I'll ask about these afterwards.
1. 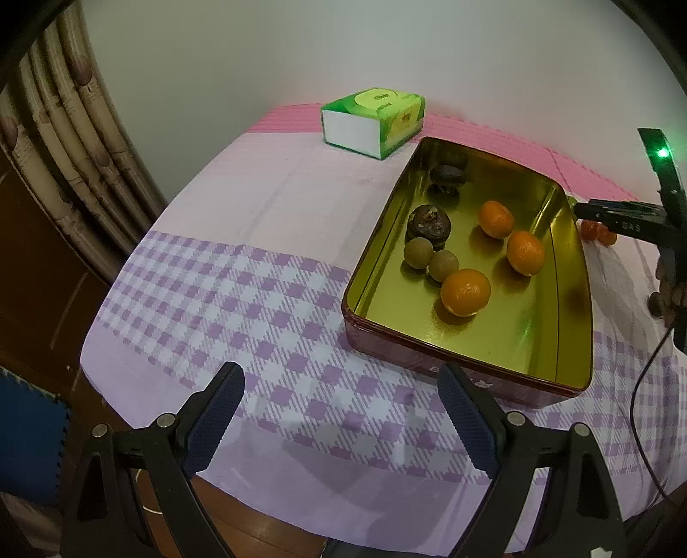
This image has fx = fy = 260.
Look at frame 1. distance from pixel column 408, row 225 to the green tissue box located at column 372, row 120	0.151 m
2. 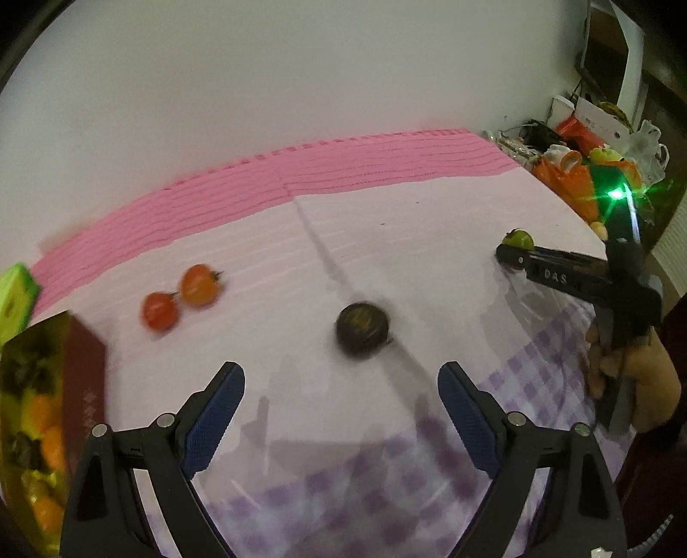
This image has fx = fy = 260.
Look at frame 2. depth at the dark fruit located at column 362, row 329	0.163 m
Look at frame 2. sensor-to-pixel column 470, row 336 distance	0.185 m
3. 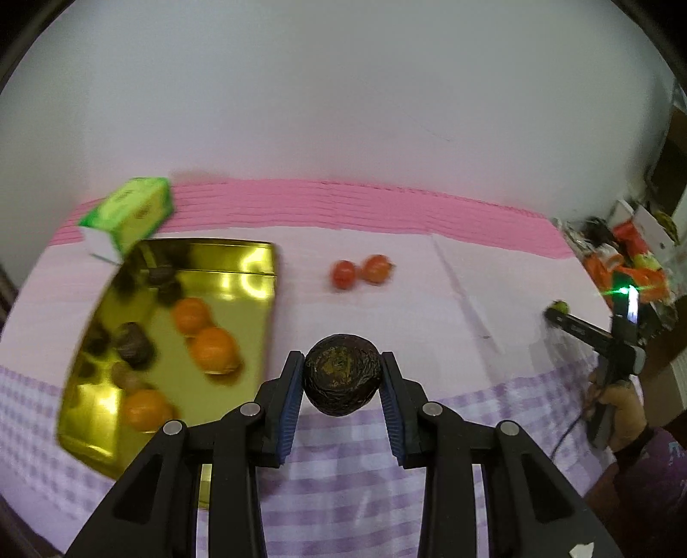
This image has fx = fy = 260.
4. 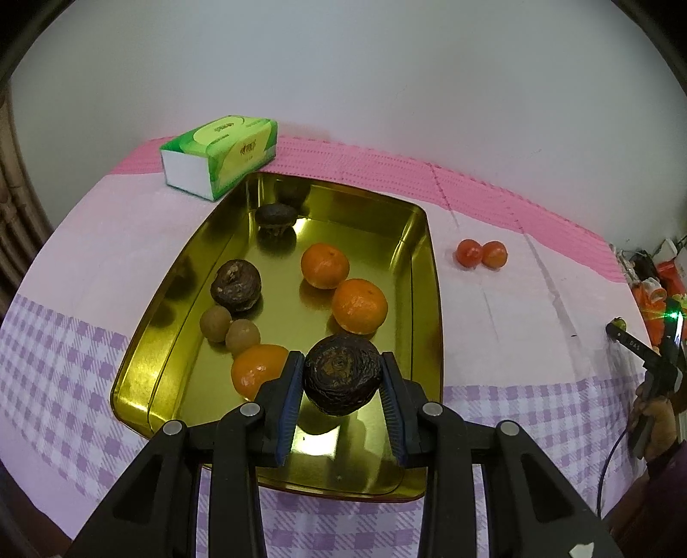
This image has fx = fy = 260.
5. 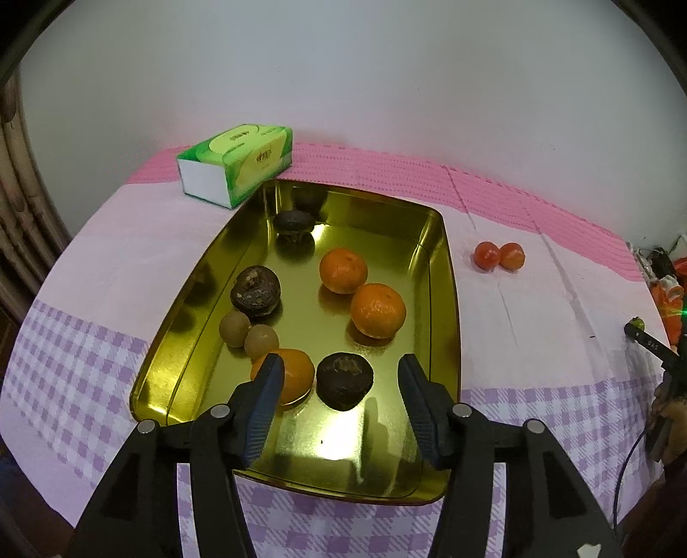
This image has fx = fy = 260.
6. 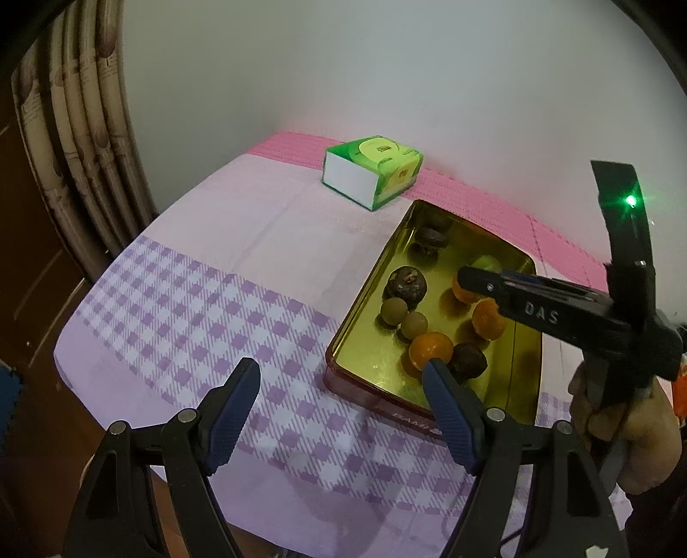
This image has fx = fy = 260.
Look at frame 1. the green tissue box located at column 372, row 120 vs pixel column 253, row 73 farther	Pixel column 253, row 73
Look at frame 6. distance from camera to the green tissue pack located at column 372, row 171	0.306 m
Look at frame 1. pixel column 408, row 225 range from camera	0.221 m
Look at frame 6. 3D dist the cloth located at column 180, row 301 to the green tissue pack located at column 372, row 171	0.266 m
